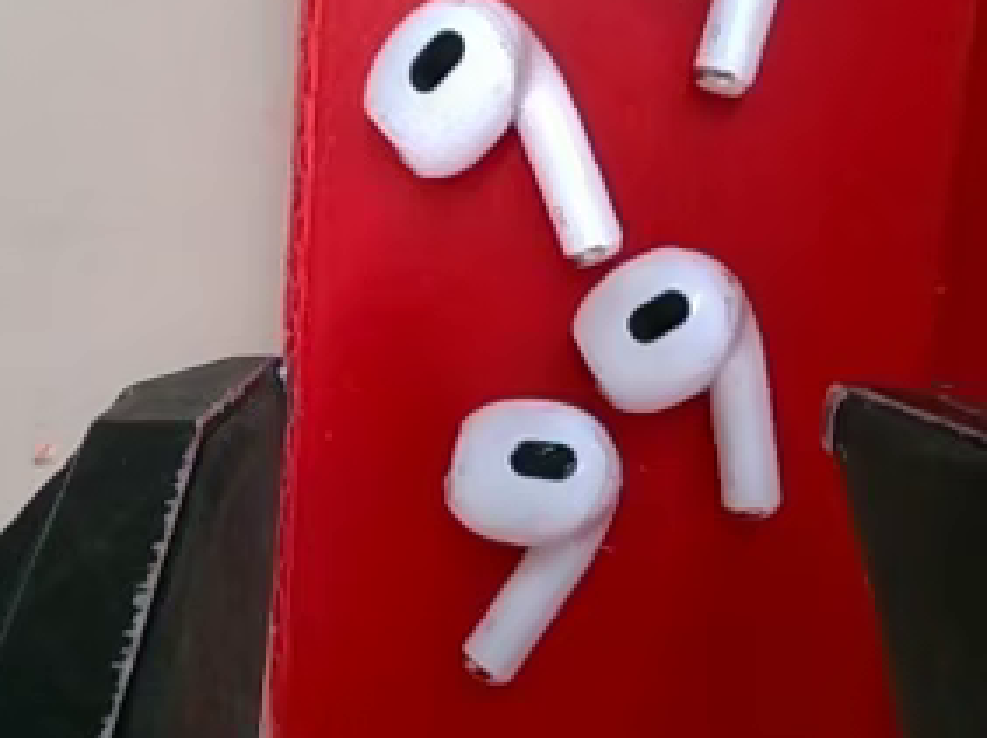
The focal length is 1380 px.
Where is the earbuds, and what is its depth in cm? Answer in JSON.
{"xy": [663, 337], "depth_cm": 13.8}
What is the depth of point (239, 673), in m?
0.080
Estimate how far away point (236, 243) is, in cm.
14.7
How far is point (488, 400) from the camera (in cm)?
14.9
